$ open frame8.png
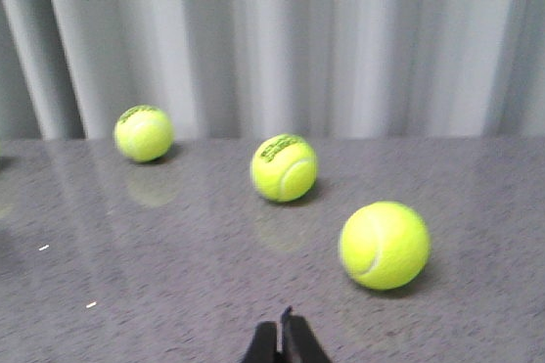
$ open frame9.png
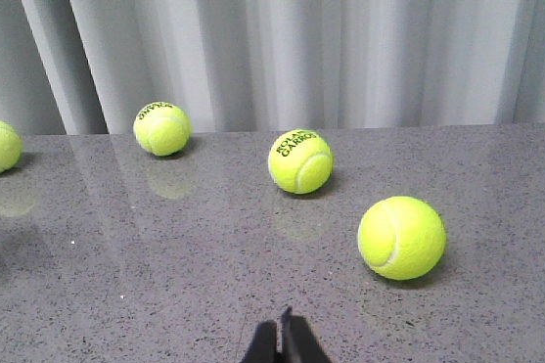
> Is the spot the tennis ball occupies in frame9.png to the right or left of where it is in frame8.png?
right
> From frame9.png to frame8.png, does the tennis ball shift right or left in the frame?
left
